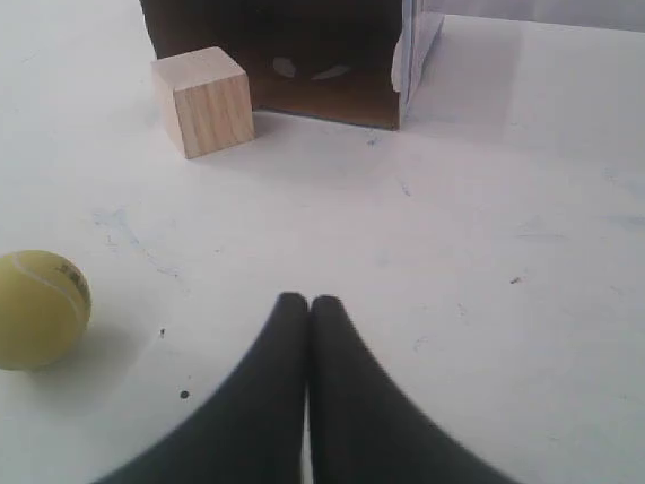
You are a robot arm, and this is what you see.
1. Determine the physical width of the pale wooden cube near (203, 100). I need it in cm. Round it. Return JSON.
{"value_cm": 7}
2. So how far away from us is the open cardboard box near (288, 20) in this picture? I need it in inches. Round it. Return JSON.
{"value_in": 18}
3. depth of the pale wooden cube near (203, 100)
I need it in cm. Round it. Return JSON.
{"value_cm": 42}
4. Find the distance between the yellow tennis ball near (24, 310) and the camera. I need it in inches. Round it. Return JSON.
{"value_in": 10}
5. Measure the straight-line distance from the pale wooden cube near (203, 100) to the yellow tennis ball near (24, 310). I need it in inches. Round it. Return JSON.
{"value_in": 8}
